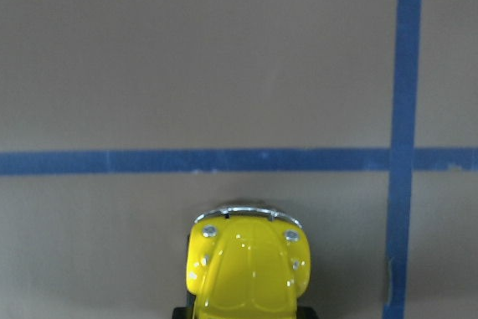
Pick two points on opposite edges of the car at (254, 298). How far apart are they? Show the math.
Actual size ≈ 3.7 cm
Edges: (195, 298), (297, 298)
Size in the image = 297 - 195 = 102 px
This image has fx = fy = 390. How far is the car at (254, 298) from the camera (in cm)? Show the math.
Distance from the camera = focal length · actual size / size in the image = 390 · 3.7 / 102 = 14.1 cm
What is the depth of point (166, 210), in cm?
16.7
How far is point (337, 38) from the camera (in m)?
0.162
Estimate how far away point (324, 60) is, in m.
0.162
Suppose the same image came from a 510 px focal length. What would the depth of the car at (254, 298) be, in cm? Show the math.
Distance from the camera = focal length · actual size / size in the image = 510 · 3.7 / 102 = 18.5 cm
